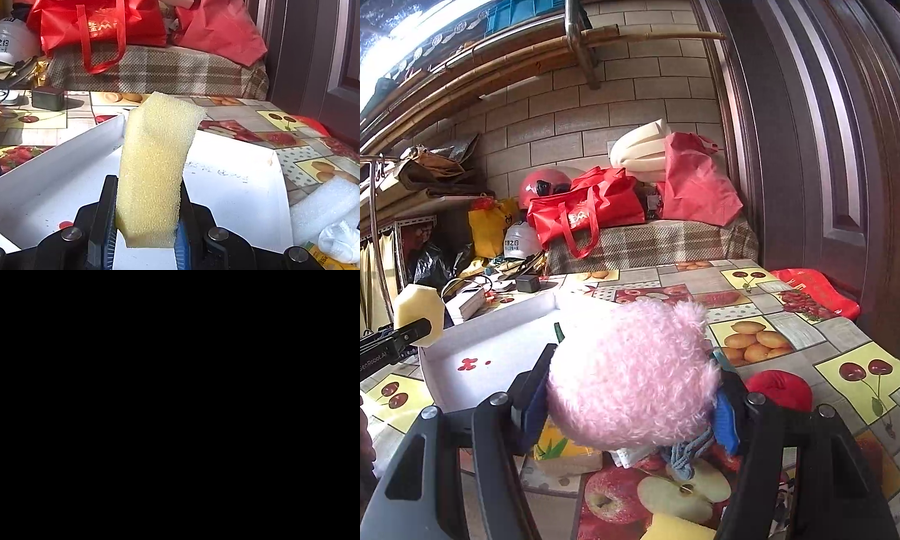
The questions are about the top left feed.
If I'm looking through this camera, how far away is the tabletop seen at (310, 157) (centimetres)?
~44.6 cm
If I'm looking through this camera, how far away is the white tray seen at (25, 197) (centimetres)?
~24.7 cm
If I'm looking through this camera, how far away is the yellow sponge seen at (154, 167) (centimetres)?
~8.9 cm
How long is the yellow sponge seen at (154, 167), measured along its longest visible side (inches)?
~2.3 in
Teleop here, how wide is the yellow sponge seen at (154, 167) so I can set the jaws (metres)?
~0.022 m
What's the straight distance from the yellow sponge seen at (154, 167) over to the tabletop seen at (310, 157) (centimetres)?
~48.7 cm
